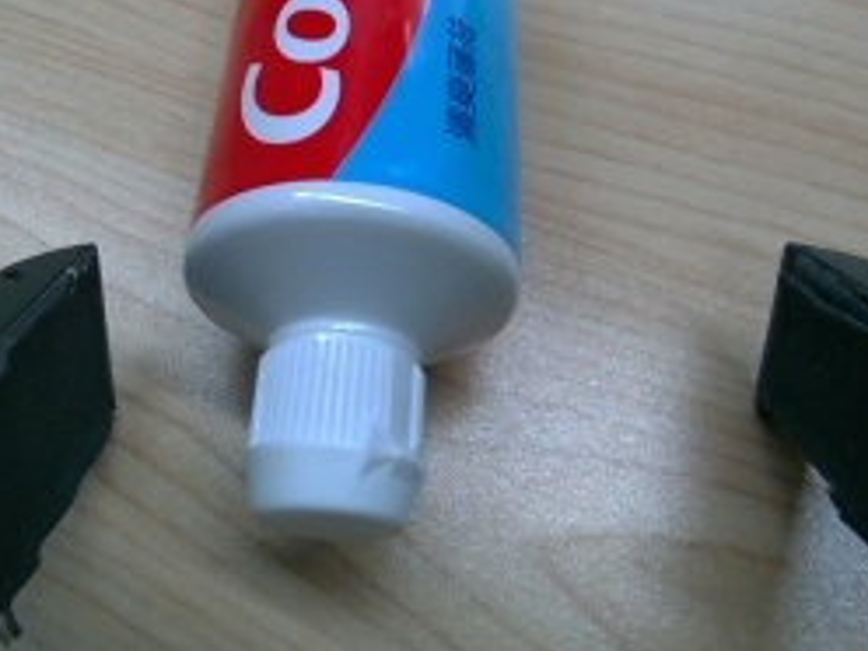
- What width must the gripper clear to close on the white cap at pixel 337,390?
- 0.6 in
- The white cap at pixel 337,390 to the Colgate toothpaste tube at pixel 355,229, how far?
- 0.6 in
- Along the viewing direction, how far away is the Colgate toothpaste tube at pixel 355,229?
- 2.9 in
